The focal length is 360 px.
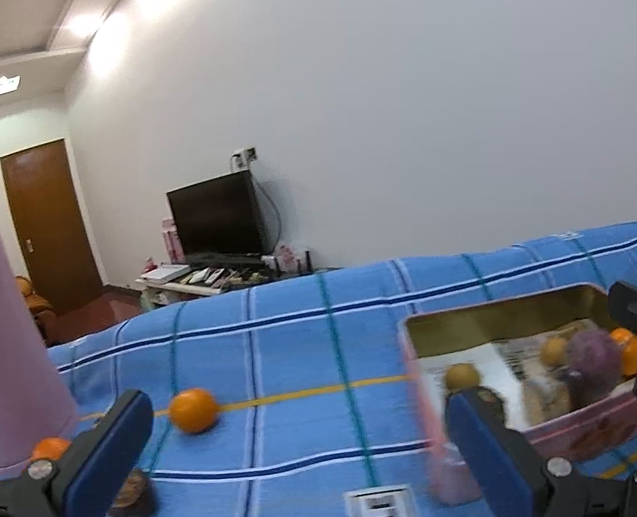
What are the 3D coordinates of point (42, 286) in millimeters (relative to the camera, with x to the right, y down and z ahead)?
(-3268, 258, 3280)

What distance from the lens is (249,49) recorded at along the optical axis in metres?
1.613

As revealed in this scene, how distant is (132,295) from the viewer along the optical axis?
3510 mm

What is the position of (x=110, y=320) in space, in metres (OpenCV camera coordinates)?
(-2.041, 0.577, 3.022)

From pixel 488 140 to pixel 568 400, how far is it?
121.1 cm

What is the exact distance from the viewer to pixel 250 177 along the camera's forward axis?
1.728m

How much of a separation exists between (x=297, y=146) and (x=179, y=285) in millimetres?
1041

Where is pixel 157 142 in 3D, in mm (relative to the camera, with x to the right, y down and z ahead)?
(-1167, -882, 2333)

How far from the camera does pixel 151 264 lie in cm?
244.4

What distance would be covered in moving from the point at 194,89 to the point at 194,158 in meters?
0.457

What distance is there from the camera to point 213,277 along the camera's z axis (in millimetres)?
1903

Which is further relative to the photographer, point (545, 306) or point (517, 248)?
point (517, 248)

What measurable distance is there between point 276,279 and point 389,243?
530mm

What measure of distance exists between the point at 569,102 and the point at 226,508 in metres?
1.379

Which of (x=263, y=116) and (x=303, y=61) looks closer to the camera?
(x=303, y=61)

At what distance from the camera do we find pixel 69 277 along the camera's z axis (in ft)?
11.723

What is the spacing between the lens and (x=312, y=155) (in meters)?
1.627

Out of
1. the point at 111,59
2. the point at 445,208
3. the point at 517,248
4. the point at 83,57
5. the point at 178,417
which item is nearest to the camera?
the point at 178,417

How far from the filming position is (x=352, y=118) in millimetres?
1446

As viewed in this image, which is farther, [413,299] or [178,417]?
[413,299]

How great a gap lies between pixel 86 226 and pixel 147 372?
4.428 meters

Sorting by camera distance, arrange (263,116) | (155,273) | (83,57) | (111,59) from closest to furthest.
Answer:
1. (263,116)
2. (155,273)
3. (111,59)
4. (83,57)

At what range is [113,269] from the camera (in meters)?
3.629
